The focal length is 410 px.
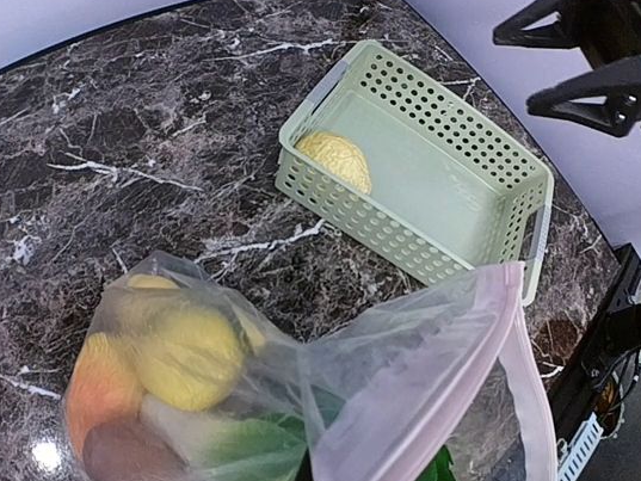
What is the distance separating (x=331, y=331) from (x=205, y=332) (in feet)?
0.540

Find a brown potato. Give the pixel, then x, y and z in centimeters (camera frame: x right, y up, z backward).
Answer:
[128, 472], at (-11.5, -13.8, -19.9)

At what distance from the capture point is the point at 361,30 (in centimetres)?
58.0

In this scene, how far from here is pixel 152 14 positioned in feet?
1.549

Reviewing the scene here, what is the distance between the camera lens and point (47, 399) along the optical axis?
27.9 cm

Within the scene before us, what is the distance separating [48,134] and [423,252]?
0.411 m

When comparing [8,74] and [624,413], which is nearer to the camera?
[8,74]

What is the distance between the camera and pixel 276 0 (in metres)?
0.551

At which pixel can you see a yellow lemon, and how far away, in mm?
(183, 358), 234 mm

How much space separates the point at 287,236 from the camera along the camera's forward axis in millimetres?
408

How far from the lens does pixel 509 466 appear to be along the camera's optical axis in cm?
38.0

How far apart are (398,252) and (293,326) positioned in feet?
0.414

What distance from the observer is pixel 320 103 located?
422 millimetres

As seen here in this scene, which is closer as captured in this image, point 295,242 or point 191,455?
point 191,455

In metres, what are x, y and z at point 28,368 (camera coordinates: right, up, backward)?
(-0.255, -0.112, -0.282)

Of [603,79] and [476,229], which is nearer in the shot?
[603,79]

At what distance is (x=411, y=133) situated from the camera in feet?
1.688

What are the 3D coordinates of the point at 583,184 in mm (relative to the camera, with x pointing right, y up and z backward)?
(483, 101, -642)

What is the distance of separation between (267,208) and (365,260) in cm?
11.5

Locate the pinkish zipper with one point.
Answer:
(435, 417)
